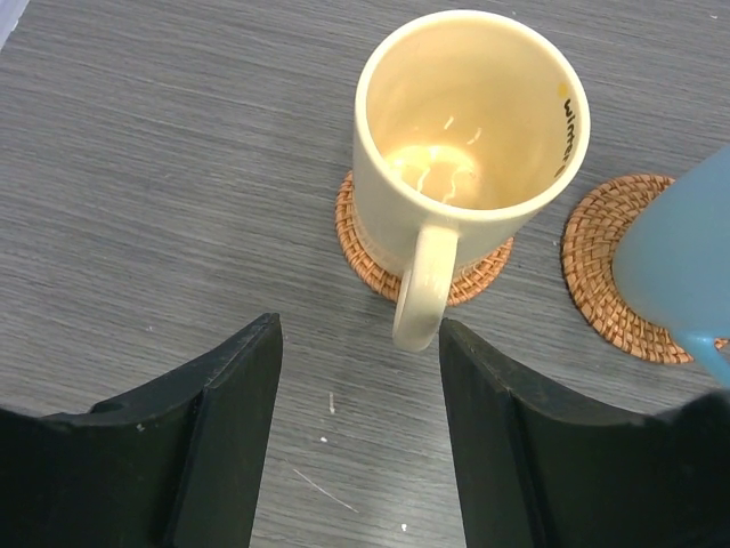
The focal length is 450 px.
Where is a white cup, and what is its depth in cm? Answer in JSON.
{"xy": [472, 120], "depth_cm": 20.0}
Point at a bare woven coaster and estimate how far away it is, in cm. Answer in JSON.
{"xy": [475, 280], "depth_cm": 23.4}
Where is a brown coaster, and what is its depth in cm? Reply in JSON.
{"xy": [609, 208], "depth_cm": 24.7}
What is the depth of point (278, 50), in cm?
27.3
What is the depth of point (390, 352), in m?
0.230
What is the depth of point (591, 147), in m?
0.264
